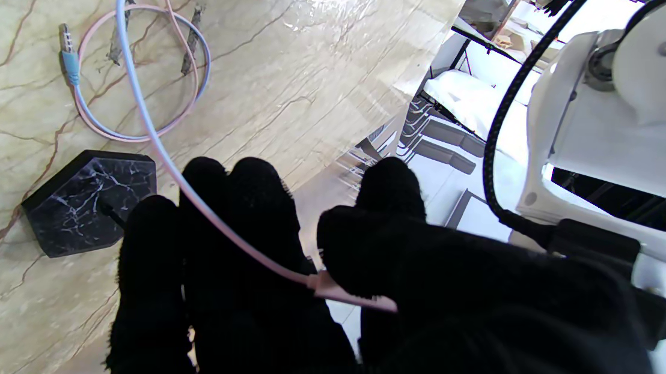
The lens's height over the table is 19.4 centimeters.
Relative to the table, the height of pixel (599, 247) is 25.9 centimeters.
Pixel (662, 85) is 24.4 centimeters above the table.
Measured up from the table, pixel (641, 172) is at 26.9 centimeters.
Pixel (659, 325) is 27.6 centimeters above the table.
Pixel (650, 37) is 22.8 centimeters above the table.
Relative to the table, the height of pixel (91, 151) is 0.0 centimeters.
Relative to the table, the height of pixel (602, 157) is 25.3 centimeters.
